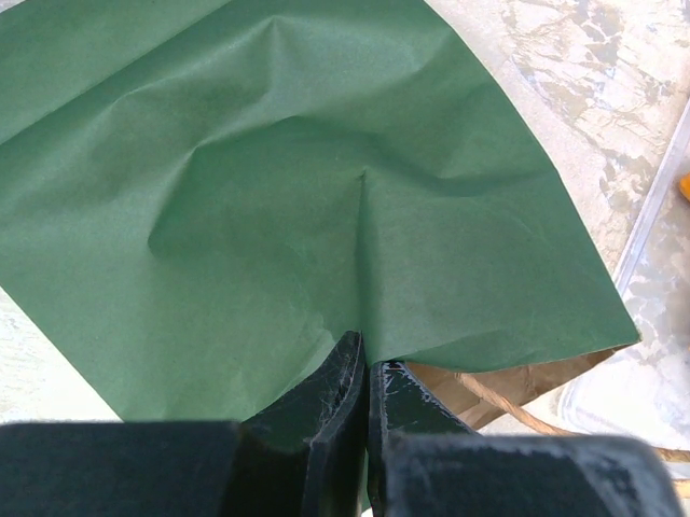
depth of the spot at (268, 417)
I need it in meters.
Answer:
Along the camera's viewing axis, the spot at (268, 417) is 0.082 meters out.
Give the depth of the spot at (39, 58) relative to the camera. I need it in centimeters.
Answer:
Along the camera's viewing axis, the spot at (39, 58) is 30.1 centimeters out.
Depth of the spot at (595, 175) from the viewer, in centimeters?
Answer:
Seen from the camera, the spot at (595, 175) lies at a depth of 34.4 centimeters.
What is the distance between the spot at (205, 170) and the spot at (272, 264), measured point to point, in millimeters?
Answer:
As the crow flies, the spot at (205, 170) to the spot at (272, 264) is 73 millimeters.
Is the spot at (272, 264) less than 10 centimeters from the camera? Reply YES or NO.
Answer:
NO.
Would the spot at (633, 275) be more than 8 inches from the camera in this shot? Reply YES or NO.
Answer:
YES.
